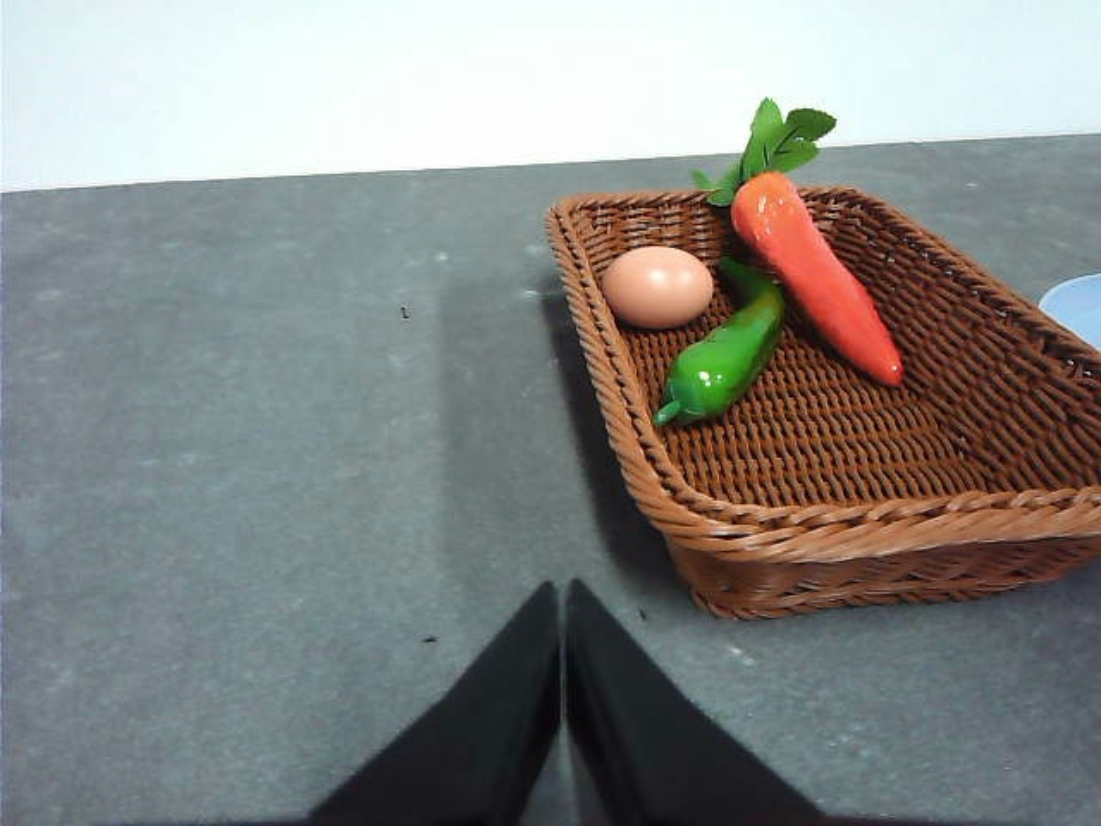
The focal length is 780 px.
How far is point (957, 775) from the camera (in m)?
0.228
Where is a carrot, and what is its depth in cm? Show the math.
Location: (812, 265)
Endpoints: (797, 300), (846, 267)
Apparent size = sqrt((846 - 797)^2 + (300 - 267)^2) = 59 px
Physical size: about 2.9 cm
Distance = focal length * physical size / apparent size = 780 * 2.9 / 59 = 38.3 cm
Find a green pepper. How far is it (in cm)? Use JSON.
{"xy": [726, 357], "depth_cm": 34.6}
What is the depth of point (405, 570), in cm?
29.5
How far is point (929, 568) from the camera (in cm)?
25.5
